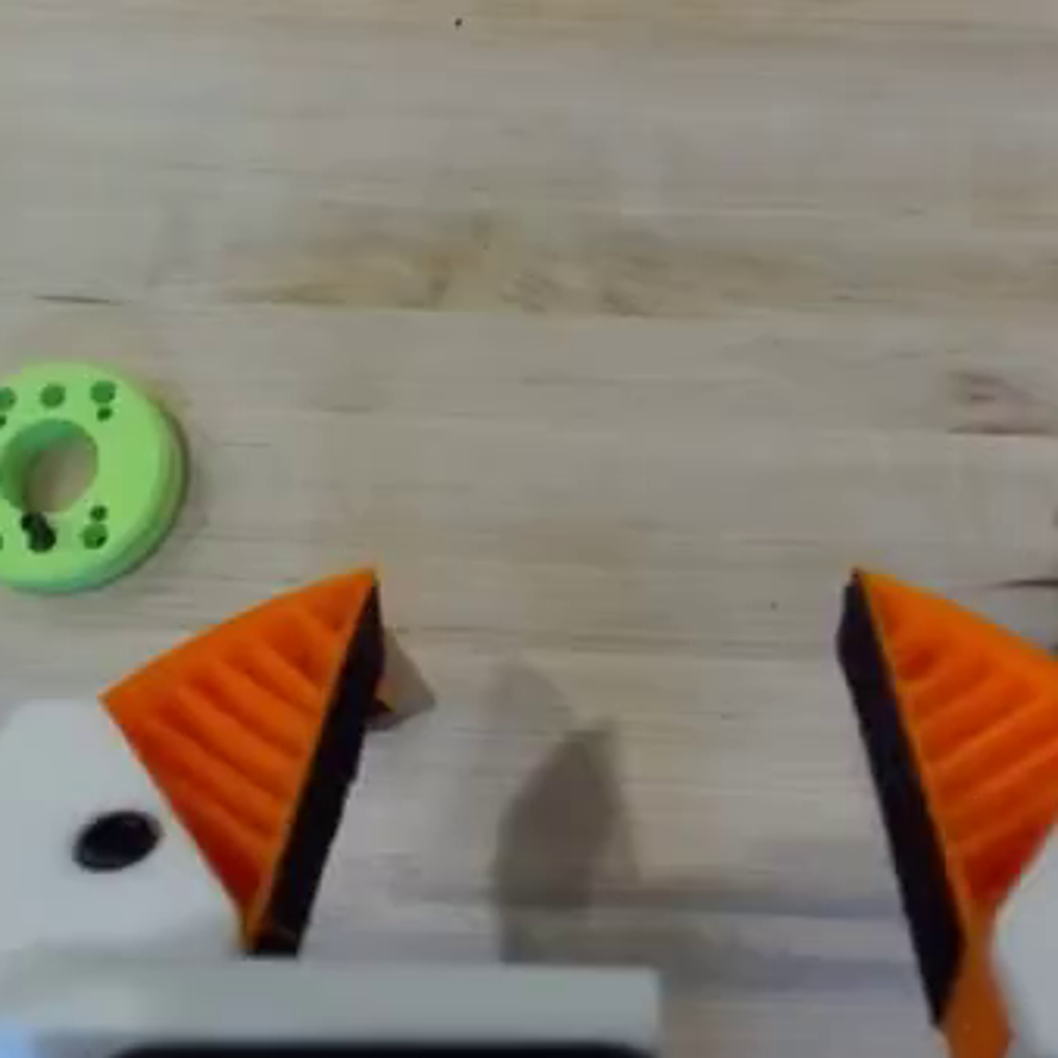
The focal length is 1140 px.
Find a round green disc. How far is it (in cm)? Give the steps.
Position in the image: (48, 550)
Edges: (23, 589), (97, 367)
Apparent size = √((97 - 23)² + (589 - 367)²) = 234 px
Actual size ≈ 8.8 cm
Distance = focal length × actual size / apparent size = 1140 × 8.8 / 234 = 42.9 cm
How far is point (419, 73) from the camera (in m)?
0.494
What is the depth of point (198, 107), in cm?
49.2
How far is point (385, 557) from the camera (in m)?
0.431
